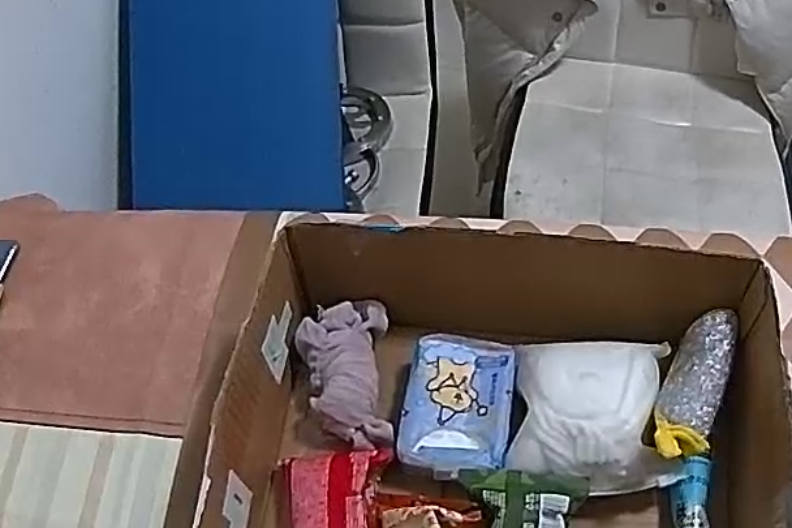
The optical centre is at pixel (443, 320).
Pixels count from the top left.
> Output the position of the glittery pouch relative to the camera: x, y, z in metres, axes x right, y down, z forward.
(0.163, 0.033, 0.504)
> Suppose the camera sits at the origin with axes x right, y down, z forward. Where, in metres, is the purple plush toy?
(-0.067, 0.022, 0.544)
